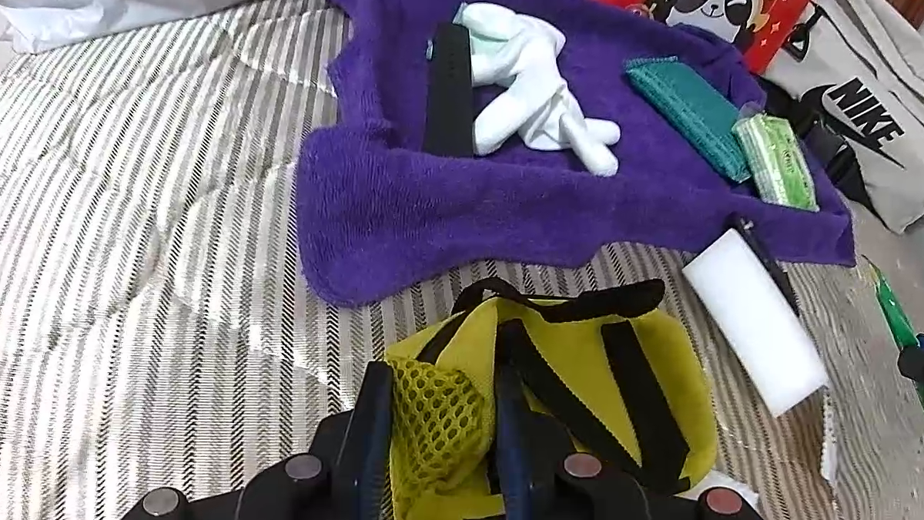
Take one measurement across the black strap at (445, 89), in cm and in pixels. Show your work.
Real size: about 2.2 cm
Edge pixels: (427, 88), (473, 91)
Apparent size = sqrt((473 - 427)^2 + (91 - 88)^2) = 46 px
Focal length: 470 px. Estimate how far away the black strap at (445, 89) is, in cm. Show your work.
Distance from the camera = focal length * real size / apparent size = 470 * 2.2 / 46 = 22.5 cm
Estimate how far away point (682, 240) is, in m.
0.218
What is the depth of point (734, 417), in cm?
17.6
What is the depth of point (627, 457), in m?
0.112
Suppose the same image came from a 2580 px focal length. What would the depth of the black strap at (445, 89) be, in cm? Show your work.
Distance from the camera = focal length * real size / apparent size = 2580 * 2.2 / 46 = 123.4 cm
